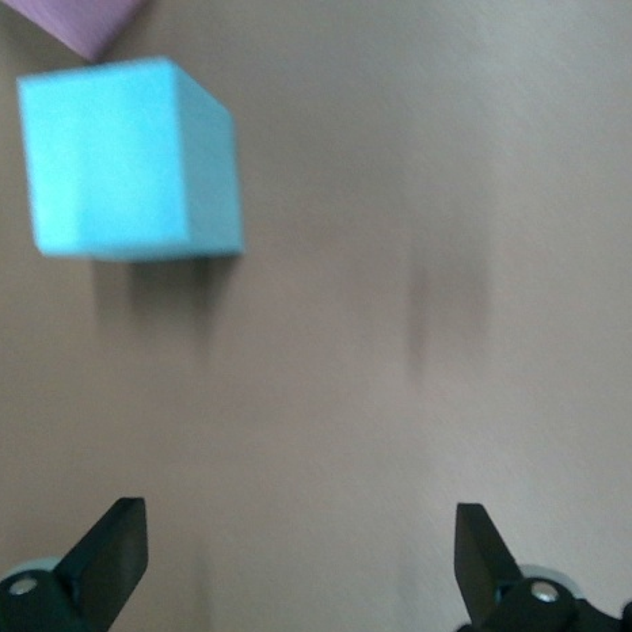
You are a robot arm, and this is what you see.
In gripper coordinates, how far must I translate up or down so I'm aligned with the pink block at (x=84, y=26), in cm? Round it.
Up 19 cm
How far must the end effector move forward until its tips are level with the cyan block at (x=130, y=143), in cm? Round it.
3 cm
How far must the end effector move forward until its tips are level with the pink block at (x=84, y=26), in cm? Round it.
8 cm
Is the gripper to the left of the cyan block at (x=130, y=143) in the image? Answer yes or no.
No
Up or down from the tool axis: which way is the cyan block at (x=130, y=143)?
Up
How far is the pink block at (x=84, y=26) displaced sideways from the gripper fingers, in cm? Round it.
Left 10 cm
